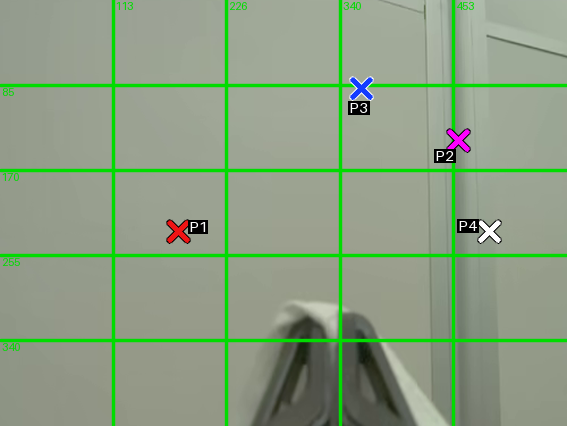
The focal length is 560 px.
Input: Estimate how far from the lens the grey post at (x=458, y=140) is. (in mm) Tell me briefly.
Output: 490 mm, roughly.
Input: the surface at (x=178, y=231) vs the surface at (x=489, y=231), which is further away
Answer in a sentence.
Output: That's the surface at (x=489, y=231).
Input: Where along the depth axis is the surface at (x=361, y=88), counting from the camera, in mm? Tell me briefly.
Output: 470 mm.
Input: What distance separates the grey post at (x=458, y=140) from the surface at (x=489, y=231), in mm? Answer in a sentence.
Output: They're about 85 mm apart.
